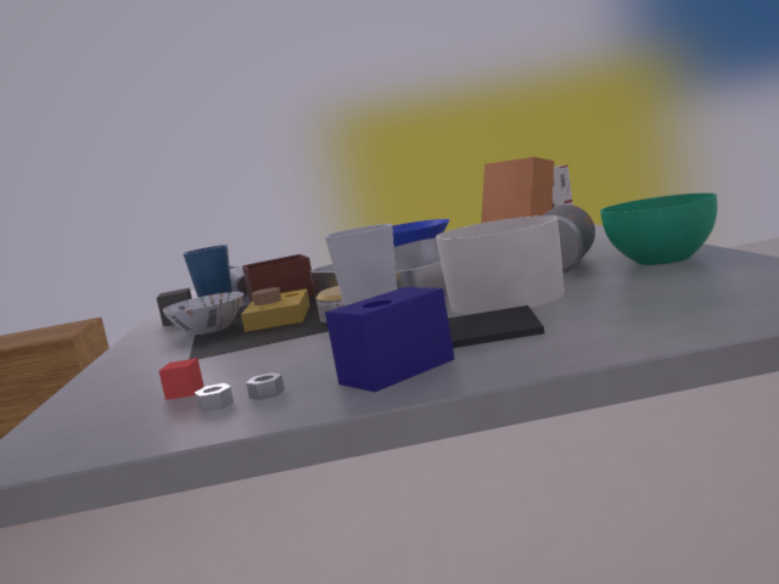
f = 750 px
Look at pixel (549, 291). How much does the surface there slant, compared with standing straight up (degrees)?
3°

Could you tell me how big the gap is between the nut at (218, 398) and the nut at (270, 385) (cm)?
1.3 centimeters

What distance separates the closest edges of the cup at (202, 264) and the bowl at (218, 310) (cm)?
8.2 centimeters

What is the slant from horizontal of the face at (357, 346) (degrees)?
90°

